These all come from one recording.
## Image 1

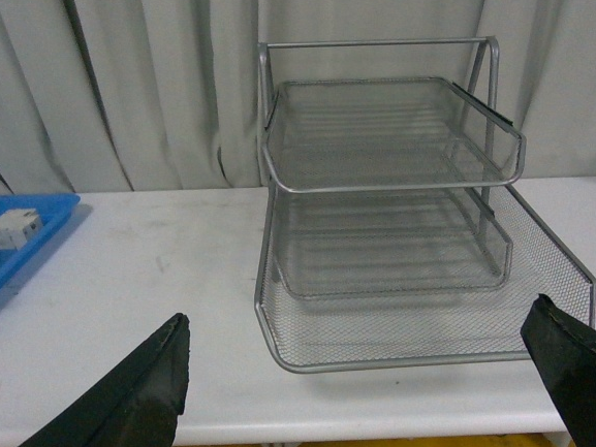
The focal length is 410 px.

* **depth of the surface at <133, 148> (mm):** 687
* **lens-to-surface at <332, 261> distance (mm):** 548
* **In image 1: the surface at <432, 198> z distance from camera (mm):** 678
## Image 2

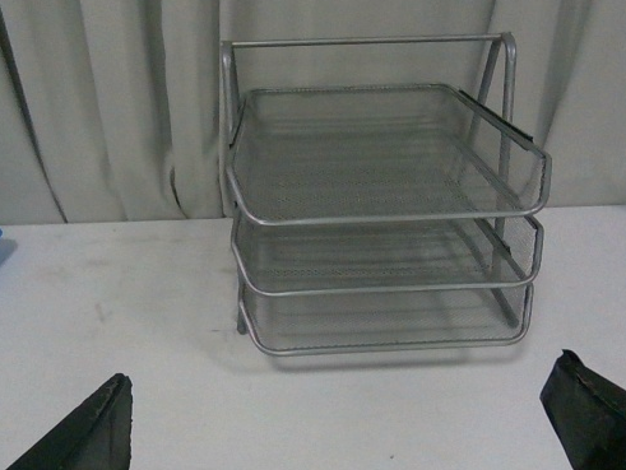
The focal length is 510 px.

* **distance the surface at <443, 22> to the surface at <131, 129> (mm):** 406
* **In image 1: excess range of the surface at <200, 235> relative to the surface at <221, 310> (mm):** 150
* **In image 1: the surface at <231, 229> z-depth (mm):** 664
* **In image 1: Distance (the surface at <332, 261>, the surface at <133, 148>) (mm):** 389
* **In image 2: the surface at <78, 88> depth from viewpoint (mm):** 625
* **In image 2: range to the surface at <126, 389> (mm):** 93
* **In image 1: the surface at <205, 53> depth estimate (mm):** 618
